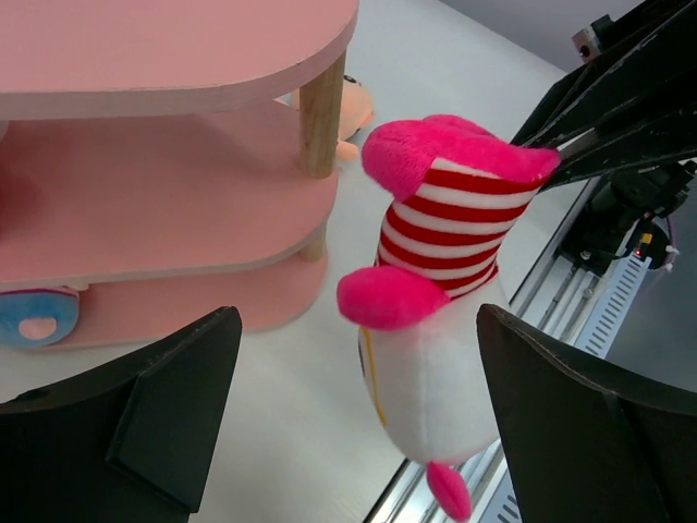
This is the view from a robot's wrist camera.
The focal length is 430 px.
Q: Depth to the point at (371, 173), please.
a: 58 cm
b: 33 cm
c: 18 cm
d: 104 cm
A: c
Q: What's the depth of the point at (85, 82) in this frame?
a: 17 cm
b: 30 cm
A: a
Q: Next: the point at (599, 449) or the point at (410, 333), which is closer to the camera?
a: the point at (599, 449)
b: the point at (410, 333)
A: a
